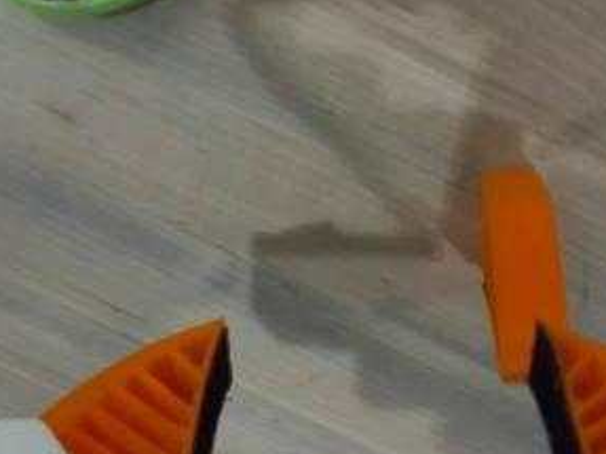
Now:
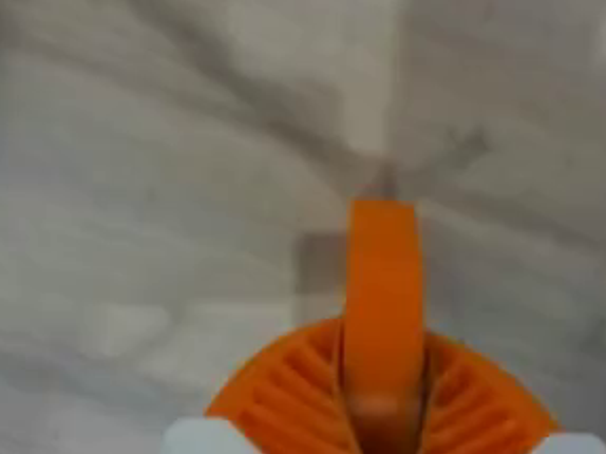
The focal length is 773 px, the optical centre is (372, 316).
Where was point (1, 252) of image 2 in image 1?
[181, 145]
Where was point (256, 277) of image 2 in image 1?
[408, 203]
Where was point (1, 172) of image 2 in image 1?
[198, 68]
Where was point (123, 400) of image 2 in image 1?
[261, 304]
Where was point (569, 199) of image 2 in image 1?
out of view
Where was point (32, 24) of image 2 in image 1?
out of view
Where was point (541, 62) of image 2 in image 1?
out of view
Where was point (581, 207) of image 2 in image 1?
out of view
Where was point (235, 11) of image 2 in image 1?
out of view
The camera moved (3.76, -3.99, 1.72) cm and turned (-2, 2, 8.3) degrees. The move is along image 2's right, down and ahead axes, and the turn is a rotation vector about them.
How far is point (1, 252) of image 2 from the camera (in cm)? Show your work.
Same point in image 1: (181, 145)
Lens distortion: small
Without the rotation = (181, 145) rotated by (2, -2, -8.3) degrees = (125, 147)
Shift in x = 125 - 1 = 124 px
Pixels from centre = 125 - 372 = -247 px
Depth = (focal length * move right - pixels from centre * move ahead) / shift = (773 * 3.76 - (-247) * 1.72) / 124 = (2906.48 - (-424.84)) / 124 = 3331.32 / 124 = 26.9 cm
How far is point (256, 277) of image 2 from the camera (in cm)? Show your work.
Same point in image 1: (408, 203)
Lens distortion: small
Without the rotation = (408, 203) rotated by (2, -2, -8.3) degrees = (362, 173)
Shift in x = 362 - 256 = 106 px
Pixels from centre = 362 - 372 = -10 px
Depth = (focal length * move right - pixels from centre * move ahead) / shift = (773 * 3.76 - (-10) * 1.72) / 106 = (2906.48 - (-17.2)) / 106 = 2923.68 / 106 = 27.6 cm
